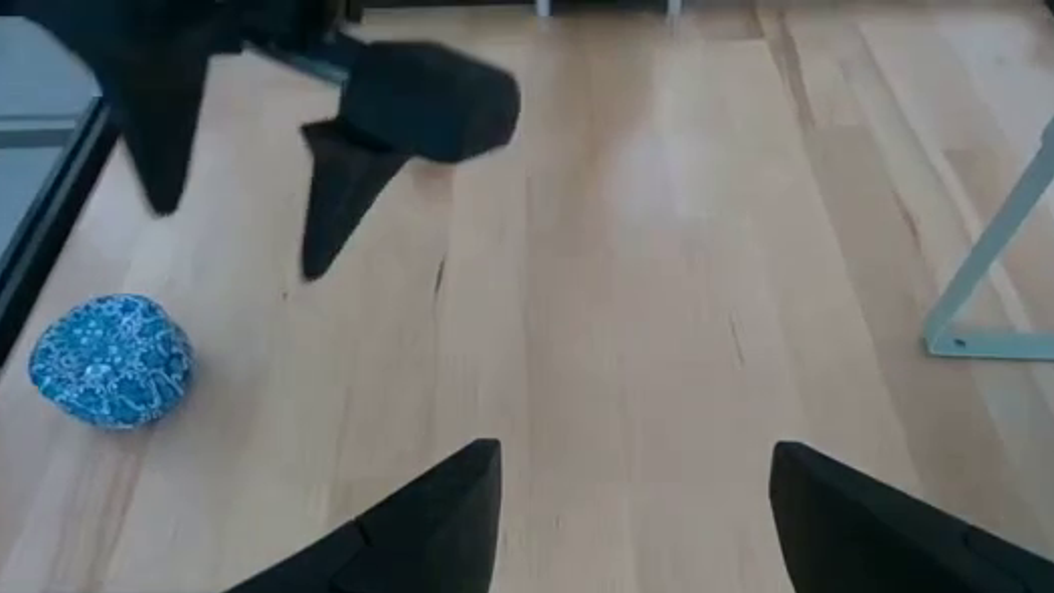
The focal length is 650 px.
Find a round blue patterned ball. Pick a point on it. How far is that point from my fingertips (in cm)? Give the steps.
Where the fingertips would meet: pixel (645, 469), depth ~ 10.9 cm
Round blue patterned ball: pixel (109, 368), depth ~ 29.7 cm
Forward = object depth - fingertip depth = 29.7 - 10.9 = 18.8 cm
Right of the fingertips ~ -22.8 cm
Down from the fingertips ~ -1.4 cm
Total distance = sqrt(forward**2 + right**2 + down**2) = sqrt(18.8**2 + (-22.8)**2 + (-1.4)**2) = 29.6 cm
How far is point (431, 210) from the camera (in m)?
0.408
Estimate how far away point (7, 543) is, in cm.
29.5
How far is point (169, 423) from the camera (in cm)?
32.7
